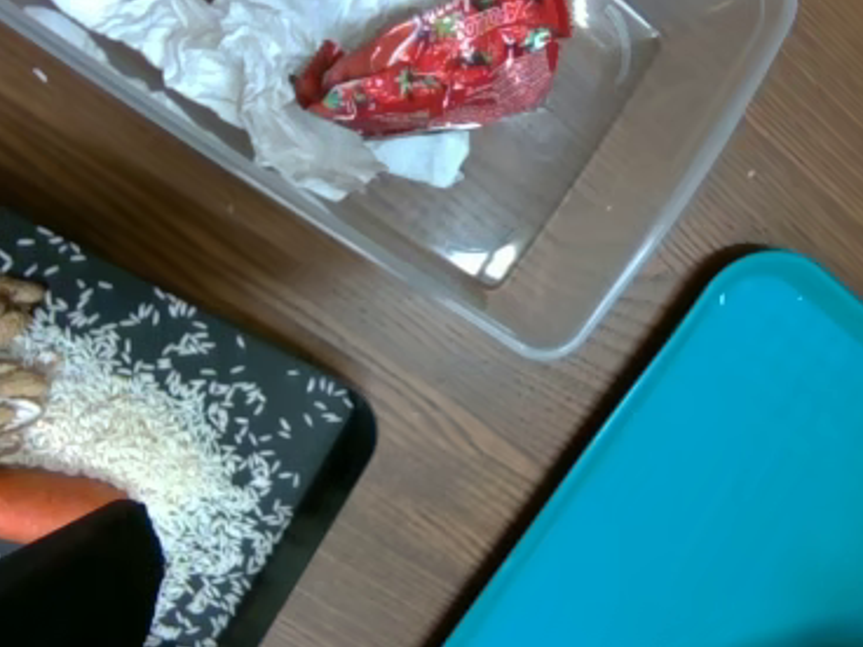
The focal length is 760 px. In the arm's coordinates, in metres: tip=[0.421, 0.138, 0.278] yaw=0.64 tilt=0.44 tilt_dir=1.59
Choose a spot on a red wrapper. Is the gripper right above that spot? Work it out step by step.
Red wrapper: at (456, 71)
Going straight down, the gripper lands at: (367, 285)
Offset right in the picture ~ 0.032 m
Offset up in the picture ~ 0.093 m
Picture right, in the arm's axes = (cos(yaw), sin(yaw)) = (cos(0.64), sin(0.64)) = (0.802, 0.597)
Picture up, in the arm's axes = (-sin(yaw), cos(yaw)) = (-0.597, 0.802)
Move = offset right * picture right + offset up * picture up = 0.032 * (0.802, 0.597) + 0.093 * (-0.597, 0.802) = (-0.030, 0.094) m
Target = tip + move = (0.421, 0.138) + (-0.030, 0.094) = (0.391, 0.232) m
Distance to move = sqrt((-0.030)**2 + 0.094**2) = 0.099 m
Lined up (within 0.02 m)? 0.099 >= 0.02, so no
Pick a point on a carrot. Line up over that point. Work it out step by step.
Carrot: at (12, 505)
Going straight down, the gripper lands at: (367, 285)
Offset right in the picture ~ -0.151 m
Offset up in the picture ~ -0.089 m
Picture right, in the arm's axes = (cos(yaw), sin(yaw)) = (cos(0.64), sin(0.64)) = (0.802, 0.597)
Picture up, in the arm's axes = (-sin(yaw), cos(yaw)) = (-0.597, 0.802)
Move = offset right * picture right + offset up * picture up = -0.151 * (0.802, 0.597) + (-0.089) * (-0.597, 0.802) = (-0.068, -0.162) m
Target = tip + move = (0.421, 0.138) + (-0.068, -0.162) = (0.353, -0.024) m
Distance to move = sqrt((-0.068)**2 + (-0.162)**2) = 0.176 m
Already lined up (within 0.02 m)? 0.176 >= 0.02, so no
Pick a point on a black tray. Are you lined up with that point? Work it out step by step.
Black tray: at (324, 451)
Going straight down, the gripper lands at: (367, 285)
Offset right in the picture ~ -0.022 m
Offset up in the picture ~ -0.080 m
Picture right, in the arm's axes = (cos(yaw), sin(yaw)) = (cos(0.64), sin(0.64)) = (0.802, 0.597)
Picture up, in the arm's axes = (-sin(yaw), cos(yaw)) = (-0.597, 0.802)
Move = offset right * picture right + offset up * picture up = -0.022 * (0.802, 0.597) + (-0.080) * (-0.597, 0.802) = (0.030, -0.077) m
Target = tip + move = (0.421, 0.138) + (0.030, -0.077) = (0.451, 0.061) m
Distance to move = sqrt(0.030**2 + (-0.077)**2) = 0.083 m
Lined up (within 0.02 m)? 0.083 >= 0.02, so no
